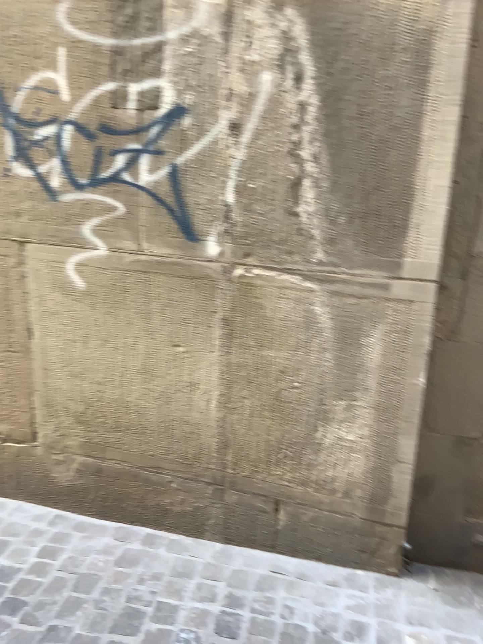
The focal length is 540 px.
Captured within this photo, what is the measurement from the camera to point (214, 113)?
1755mm

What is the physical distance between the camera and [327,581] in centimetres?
198

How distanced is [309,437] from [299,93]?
118 cm

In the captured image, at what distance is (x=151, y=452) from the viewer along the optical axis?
2.19 meters

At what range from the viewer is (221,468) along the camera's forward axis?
83.1 inches

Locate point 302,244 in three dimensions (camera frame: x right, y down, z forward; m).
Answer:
(0.20, -0.25, 1.79)

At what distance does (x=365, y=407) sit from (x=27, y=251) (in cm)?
142

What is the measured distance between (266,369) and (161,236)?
2.01 ft

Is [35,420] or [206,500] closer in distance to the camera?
[206,500]

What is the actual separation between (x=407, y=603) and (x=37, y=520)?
5.03 feet

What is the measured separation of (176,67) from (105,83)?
266mm

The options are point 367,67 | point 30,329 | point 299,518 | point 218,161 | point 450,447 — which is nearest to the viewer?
point 367,67

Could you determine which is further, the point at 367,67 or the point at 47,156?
the point at 47,156

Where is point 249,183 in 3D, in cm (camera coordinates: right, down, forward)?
(2, -45, 178)

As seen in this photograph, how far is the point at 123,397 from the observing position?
7.08 feet

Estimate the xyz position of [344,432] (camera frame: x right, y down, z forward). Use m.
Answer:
(0.37, 0.40, 1.92)

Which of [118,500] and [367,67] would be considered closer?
[367,67]

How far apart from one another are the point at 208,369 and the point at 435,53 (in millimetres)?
1260

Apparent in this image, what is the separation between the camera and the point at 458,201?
1.71 metres

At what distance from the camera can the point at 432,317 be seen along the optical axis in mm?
1835

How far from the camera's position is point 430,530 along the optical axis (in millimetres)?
2031

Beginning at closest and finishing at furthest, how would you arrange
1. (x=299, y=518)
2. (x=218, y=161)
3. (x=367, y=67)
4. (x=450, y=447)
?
(x=367, y=67) → (x=218, y=161) → (x=450, y=447) → (x=299, y=518)

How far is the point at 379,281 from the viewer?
1.75 meters
